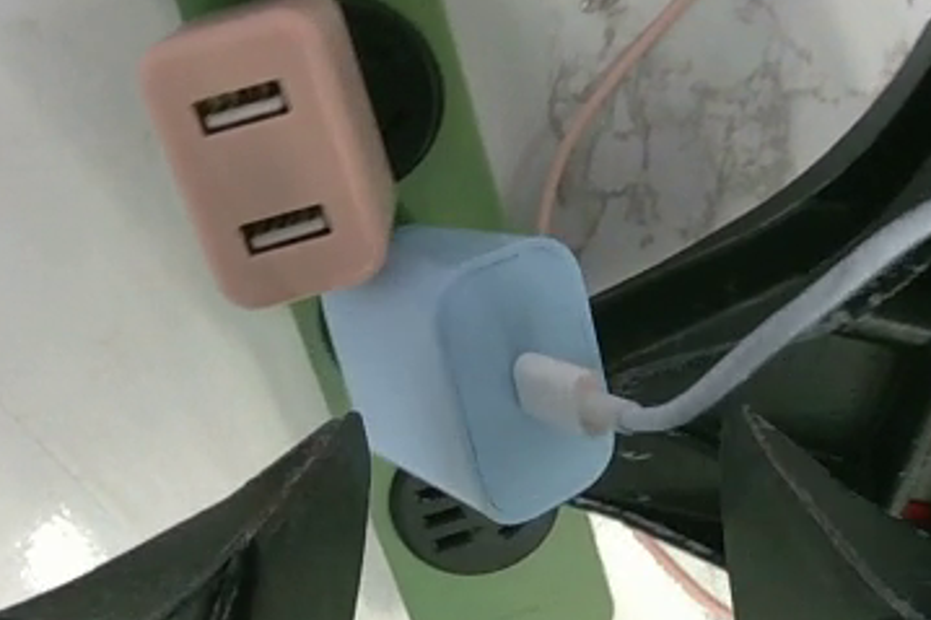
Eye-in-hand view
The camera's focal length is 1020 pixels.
[INFO] gripper nearer the pale blue plug vs the green power strip: The pale blue plug.
